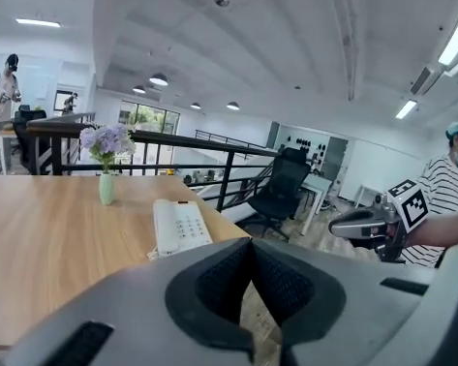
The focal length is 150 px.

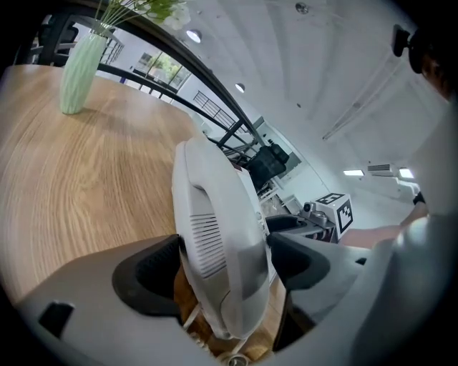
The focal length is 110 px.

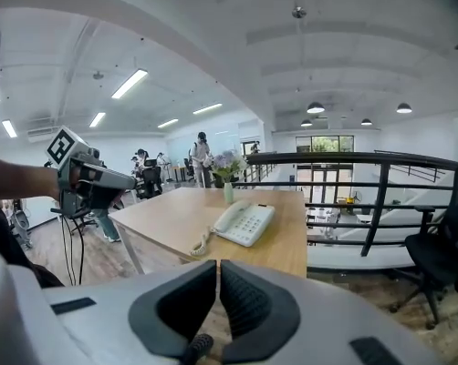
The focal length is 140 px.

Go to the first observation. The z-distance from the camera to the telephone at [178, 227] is 0.45 m.
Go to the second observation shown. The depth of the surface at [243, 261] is 0.06 m.
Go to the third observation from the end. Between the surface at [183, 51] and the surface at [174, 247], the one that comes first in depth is the surface at [174, 247].
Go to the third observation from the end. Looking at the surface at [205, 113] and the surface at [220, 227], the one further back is the surface at [205, 113].
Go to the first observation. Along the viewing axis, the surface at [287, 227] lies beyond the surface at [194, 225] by 1.61 m.
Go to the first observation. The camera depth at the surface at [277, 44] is 2.38 m.
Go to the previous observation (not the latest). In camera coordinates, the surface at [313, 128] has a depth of 3.67 m.
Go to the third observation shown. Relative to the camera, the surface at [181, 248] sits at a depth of 0.42 m.
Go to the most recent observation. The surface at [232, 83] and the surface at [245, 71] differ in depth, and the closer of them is the surface at [232, 83].
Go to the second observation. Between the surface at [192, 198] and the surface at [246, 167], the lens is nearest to the surface at [192, 198].
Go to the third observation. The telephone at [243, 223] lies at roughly 0.49 m from the camera.
